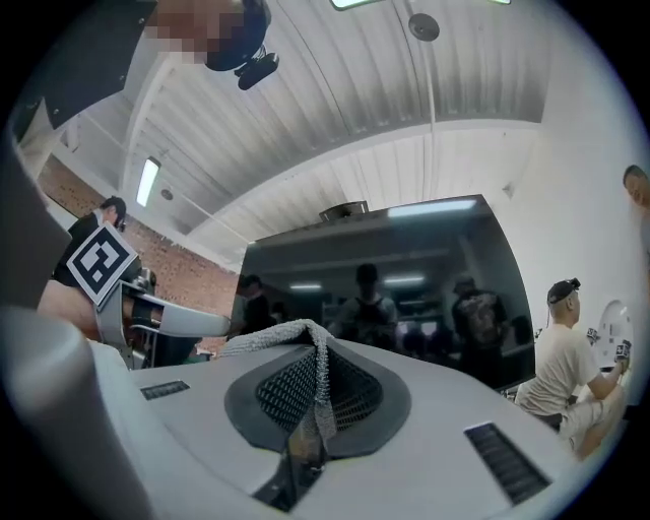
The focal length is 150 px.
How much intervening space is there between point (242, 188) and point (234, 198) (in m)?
0.21

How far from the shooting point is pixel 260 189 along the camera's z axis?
6.156 feet

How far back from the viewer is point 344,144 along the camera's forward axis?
4.513 ft

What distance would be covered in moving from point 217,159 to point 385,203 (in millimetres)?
2542

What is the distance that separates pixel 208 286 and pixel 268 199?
2786 millimetres

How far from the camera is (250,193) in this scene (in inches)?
76.37

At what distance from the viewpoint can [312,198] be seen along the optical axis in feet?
7.42

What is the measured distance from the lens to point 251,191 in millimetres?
1903

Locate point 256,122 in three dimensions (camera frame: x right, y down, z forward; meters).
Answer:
(-0.748, -1.471, 1.256)

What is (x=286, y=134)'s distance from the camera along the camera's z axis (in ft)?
4.63

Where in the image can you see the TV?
(405, 296)

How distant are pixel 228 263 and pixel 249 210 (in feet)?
7.24

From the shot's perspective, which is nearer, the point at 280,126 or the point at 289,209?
the point at 280,126

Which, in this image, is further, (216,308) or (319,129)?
(216,308)

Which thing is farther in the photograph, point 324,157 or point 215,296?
point 215,296

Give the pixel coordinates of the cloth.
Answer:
(322, 372)

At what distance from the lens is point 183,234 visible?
2.78 metres

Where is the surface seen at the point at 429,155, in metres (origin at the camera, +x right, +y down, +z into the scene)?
(1.273, -1.248, 1.457)

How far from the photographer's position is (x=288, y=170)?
5.342 feet
